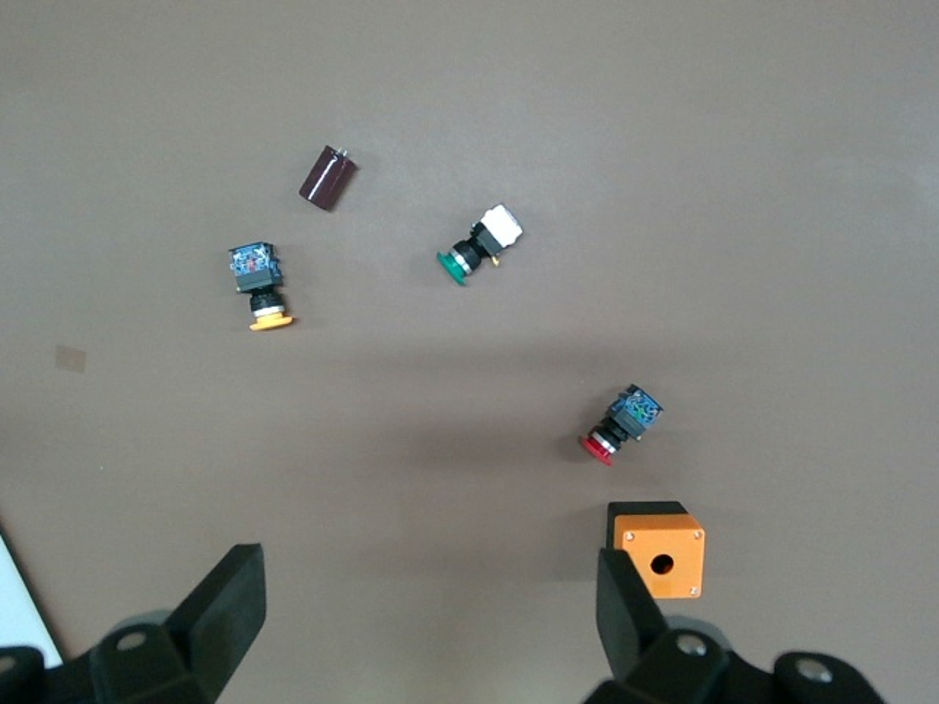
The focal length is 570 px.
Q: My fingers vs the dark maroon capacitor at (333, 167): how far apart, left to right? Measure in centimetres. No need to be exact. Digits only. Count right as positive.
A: -11
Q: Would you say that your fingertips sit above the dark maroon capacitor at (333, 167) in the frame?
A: no
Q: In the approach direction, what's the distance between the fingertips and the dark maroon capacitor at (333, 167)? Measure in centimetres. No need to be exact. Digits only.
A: 37
